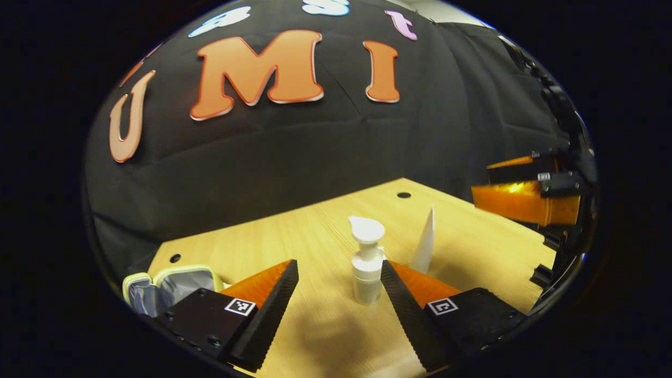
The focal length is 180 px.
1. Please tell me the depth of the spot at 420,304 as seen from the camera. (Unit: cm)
About 6.7 centimetres
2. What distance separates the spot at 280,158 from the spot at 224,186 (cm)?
About 19.1 centimetres
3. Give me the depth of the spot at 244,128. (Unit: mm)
About 371 millimetres
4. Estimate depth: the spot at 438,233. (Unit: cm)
About 35.8 centimetres
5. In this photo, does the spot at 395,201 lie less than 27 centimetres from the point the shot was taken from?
No
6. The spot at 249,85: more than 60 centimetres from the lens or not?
No
